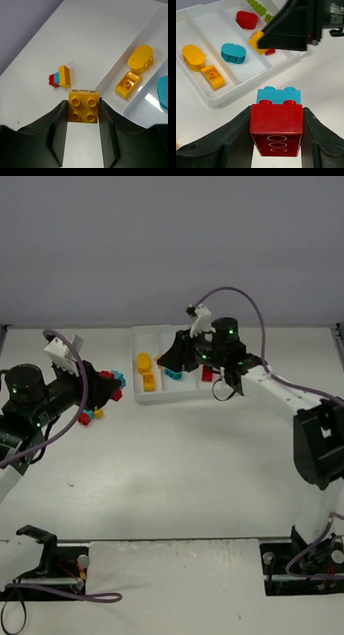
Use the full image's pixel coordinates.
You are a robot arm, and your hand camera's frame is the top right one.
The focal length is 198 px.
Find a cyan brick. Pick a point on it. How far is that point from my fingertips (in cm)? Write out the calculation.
Where the fingertips would meet: pixel (277, 111), depth ≈ 14.9 cm
Cyan brick: pixel (279, 95), depth ≈ 13.7 cm
Forward = object depth − fingertip depth = 13.7 − 14.9 = -1.2 cm
Right of the fingertips ≈ 0.2 cm
Down from the fingertips ≈ -1.2 cm
Total distance = √(forward² + right² + down²) = √((-1.2)² + 0.2² + (-1.2)²) = 1.7 cm
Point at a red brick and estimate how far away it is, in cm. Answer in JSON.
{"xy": [276, 125], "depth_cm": 11.2}
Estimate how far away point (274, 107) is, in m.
0.117
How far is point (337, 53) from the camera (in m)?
0.659
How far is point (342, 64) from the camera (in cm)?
63.9
